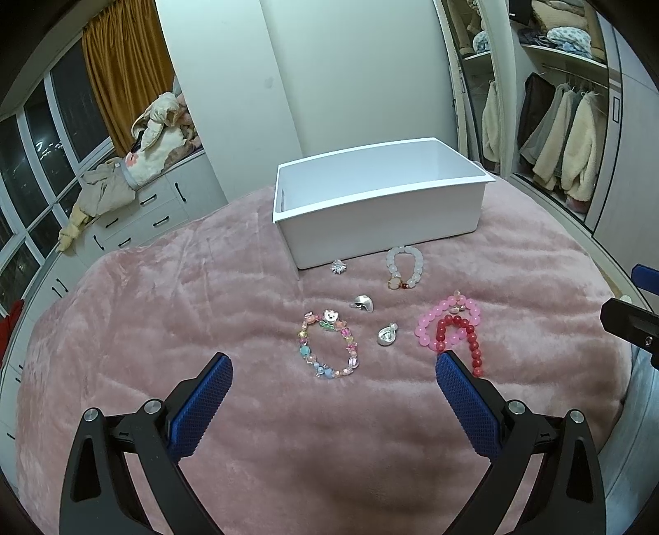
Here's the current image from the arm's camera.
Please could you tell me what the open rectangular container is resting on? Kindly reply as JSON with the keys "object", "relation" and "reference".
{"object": "white box", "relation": "on", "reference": "pink blanket"}
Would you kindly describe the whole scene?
Two gripper jaws with blue pads reach over a bed covered in a soft pink blanket, where beaded bracelets and small silvery pieces lie in front of an open white box. Behind the bed are an open wardrobe with clothes, and dark windows with a golden-brown curtain above white drawers.
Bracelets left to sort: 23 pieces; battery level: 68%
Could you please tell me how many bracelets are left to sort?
There are 23 pieces left to sort.
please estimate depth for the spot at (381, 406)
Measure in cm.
21.5 cm.
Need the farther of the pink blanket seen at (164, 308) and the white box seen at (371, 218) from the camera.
The pink blanket.
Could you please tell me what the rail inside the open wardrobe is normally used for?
Hanging clothes.
